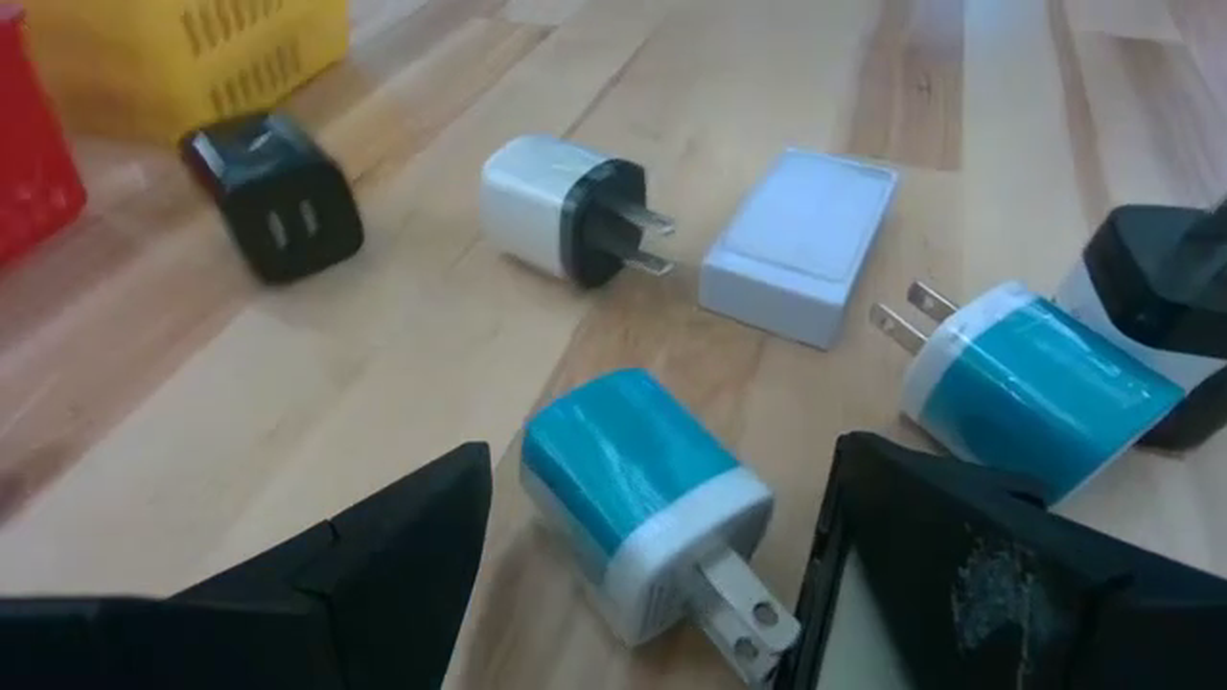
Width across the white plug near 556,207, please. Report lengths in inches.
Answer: ~1.8 inches
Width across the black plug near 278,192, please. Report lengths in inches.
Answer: ~1.2 inches
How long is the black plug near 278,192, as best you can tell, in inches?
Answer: ~1.9 inches
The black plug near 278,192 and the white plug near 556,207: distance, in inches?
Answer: ~2.9 inches
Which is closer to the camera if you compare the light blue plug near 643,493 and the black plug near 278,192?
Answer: the light blue plug
